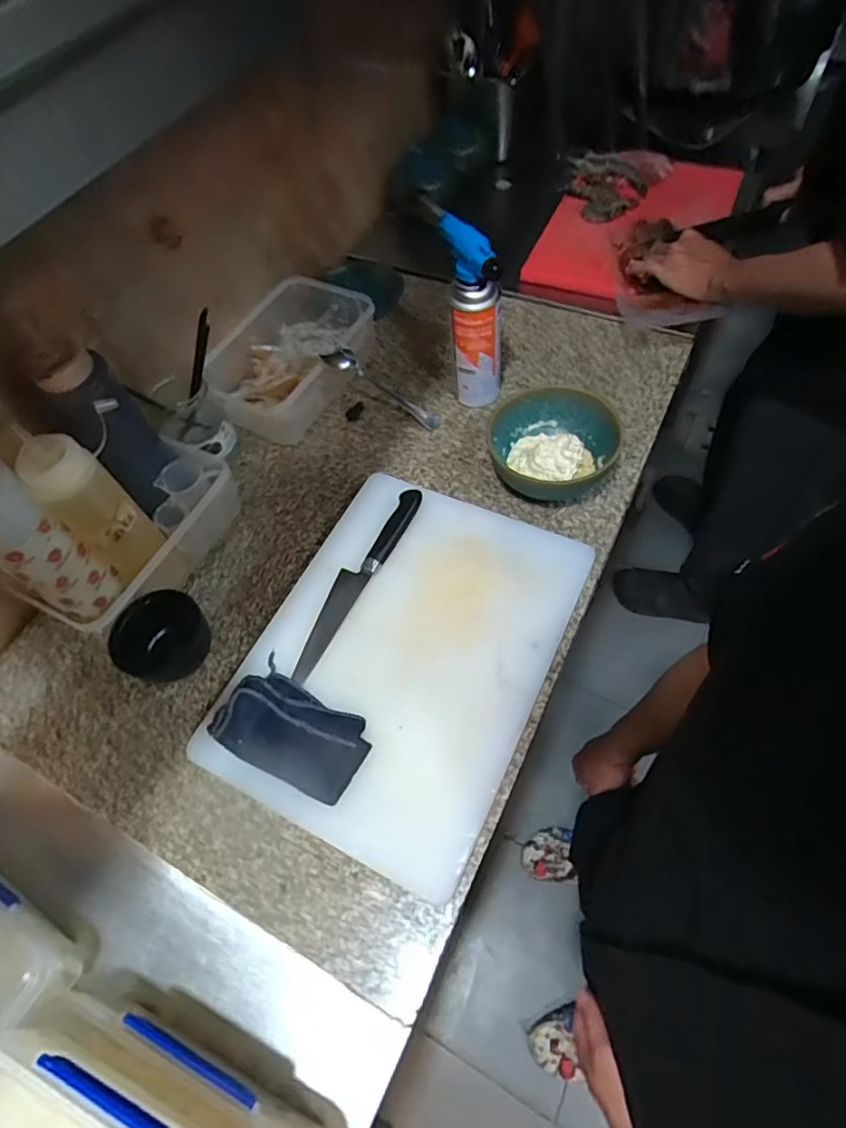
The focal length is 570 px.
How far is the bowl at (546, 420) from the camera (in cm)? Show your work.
Endpoints: (488, 445), (621, 445)
True size ≈ 16.6 cm
Size in the image = 621 - 488 = 133 px
Depth = focal length · true size / size in the image = 570 · 16.6 / 133 = 71.1 cm
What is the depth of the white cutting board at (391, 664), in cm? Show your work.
Endpoints: (467, 502), (321, 841)
True size ≈ 39.9 cm
Size in the image = √((467 - 321)² + (841 - 502)²) = 369 px
Depth = focal length · true size / size in the image = 570 · 39.9 / 369 = 61.6 cm
